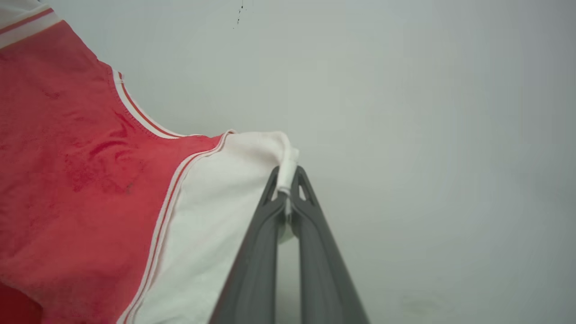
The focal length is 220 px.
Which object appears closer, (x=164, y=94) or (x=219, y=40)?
(x=219, y=40)

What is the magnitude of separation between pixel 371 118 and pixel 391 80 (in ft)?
0.250

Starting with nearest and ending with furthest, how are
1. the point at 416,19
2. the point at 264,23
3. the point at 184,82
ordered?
the point at 416,19
the point at 264,23
the point at 184,82

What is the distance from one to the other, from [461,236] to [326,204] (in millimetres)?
280

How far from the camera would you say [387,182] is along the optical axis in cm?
45.7

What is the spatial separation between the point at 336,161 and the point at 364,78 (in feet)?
0.570

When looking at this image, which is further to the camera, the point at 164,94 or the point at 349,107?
the point at 164,94

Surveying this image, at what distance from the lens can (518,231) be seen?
40.2 centimetres

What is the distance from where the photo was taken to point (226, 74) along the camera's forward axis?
505 mm

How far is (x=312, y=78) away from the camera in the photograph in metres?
0.451

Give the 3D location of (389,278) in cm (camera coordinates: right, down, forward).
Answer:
(22.3, 25.9, 46.9)

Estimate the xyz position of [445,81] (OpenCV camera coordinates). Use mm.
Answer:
(283, -139, 384)

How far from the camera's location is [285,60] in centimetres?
45.8

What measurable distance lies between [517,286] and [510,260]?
2.64 inches

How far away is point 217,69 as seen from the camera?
510mm

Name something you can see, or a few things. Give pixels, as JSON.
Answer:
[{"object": "garment", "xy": [90, 179]}]

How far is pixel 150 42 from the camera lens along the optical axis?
54.5 centimetres

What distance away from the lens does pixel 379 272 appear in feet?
1.565
